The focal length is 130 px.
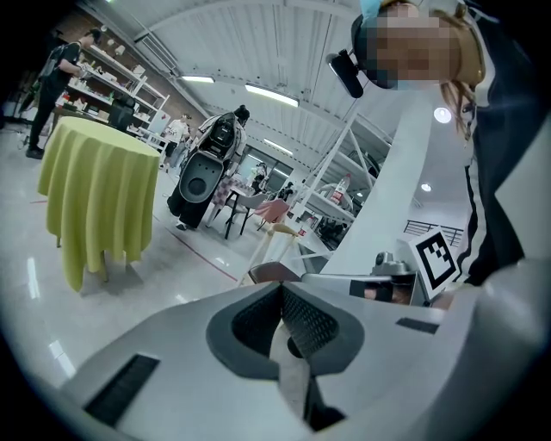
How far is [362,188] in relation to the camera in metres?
1.333

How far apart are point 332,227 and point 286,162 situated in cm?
295.1

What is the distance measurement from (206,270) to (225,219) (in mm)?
1508

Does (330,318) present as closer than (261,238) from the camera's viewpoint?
Yes

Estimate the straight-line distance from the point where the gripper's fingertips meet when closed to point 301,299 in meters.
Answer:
0.032

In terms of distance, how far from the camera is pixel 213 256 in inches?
47.86

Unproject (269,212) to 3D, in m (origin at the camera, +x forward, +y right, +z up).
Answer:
(2.809, -0.211, 0.125)

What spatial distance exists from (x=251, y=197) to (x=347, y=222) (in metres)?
1.202

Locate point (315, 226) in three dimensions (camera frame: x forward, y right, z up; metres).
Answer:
(5.107, 1.481, -0.325)

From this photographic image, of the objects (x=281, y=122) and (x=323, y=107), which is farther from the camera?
(x=281, y=122)

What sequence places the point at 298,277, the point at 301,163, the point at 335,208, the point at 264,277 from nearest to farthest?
1. the point at 264,277
2. the point at 298,277
3. the point at 335,208
4. the point at 301,163

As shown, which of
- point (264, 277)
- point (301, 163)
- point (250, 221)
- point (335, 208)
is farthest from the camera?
point (301, 163)

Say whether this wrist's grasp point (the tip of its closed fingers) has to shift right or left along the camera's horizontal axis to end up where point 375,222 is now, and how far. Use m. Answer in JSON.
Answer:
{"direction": "right", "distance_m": 0.706}

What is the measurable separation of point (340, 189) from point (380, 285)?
110.6 cm

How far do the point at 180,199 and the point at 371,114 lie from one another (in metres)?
3.134

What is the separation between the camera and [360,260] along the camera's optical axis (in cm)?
85.0

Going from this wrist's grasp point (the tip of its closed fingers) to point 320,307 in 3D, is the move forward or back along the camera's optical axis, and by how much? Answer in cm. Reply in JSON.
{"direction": "back", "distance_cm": 4.4}

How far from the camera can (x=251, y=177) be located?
2228mm

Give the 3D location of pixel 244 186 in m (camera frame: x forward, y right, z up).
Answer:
(1.925, -0.531, 0.485)

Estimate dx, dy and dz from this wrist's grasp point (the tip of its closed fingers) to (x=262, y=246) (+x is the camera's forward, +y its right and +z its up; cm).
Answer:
(52.2, -9.0, -8.9)

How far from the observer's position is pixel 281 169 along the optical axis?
4.864 m

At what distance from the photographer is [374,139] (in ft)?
3.333

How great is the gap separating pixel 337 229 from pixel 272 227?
402.3 cm

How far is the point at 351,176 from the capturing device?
1255 millimetres

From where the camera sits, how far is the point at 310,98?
79.07 inches

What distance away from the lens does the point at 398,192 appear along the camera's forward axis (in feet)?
2.484
